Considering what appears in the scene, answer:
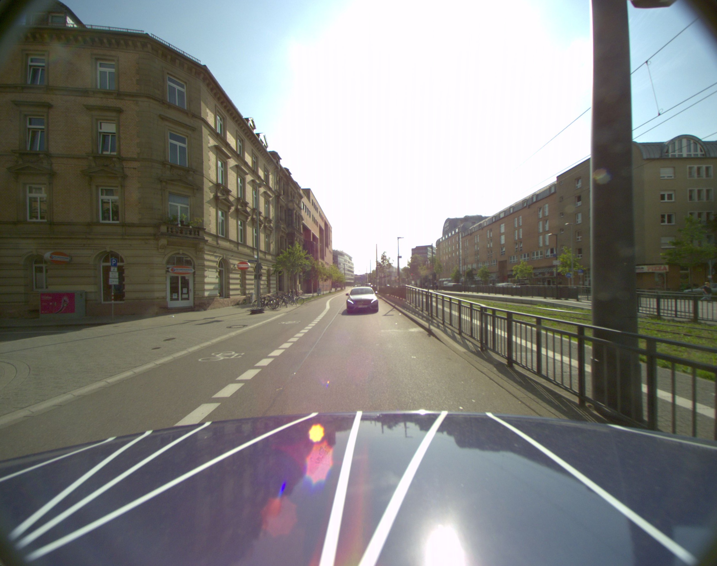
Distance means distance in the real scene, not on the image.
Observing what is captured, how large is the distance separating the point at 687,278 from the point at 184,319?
5356 centimetres

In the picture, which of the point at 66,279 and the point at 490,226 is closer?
the point at 66,279

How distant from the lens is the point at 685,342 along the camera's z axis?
672 cm

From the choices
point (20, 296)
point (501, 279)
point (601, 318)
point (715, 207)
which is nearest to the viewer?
point (601, 318)

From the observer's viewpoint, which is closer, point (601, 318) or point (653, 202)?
point (601, 318)

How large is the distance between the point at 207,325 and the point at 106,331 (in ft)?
12.7

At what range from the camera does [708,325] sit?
873cm

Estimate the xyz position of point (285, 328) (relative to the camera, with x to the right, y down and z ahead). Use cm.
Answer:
(-302, 174, 1029)

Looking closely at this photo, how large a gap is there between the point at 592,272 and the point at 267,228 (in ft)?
91.8

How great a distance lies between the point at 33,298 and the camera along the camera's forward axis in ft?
46.1

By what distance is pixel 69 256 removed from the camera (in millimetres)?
14081

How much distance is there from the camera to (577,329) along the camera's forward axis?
8782 millimetres

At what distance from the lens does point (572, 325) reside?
9.59 metres

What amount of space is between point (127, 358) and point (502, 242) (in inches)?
2896

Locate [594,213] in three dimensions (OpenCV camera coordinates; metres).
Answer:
(2.53, -0.78, 2.72)

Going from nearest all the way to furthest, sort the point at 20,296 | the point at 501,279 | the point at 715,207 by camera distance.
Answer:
the point at 20,296 → the point at 715,207 → the point at 501,279

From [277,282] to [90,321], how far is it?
1783 cm

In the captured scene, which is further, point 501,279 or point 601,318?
point 501,279

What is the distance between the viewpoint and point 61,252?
45.9ft

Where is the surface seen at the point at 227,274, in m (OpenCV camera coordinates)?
(-10.33, -0.91, 19.70)

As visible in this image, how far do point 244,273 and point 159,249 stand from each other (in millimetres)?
7934

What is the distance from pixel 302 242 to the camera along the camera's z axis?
38.0 metres

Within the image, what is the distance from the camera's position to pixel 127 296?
58.3ft
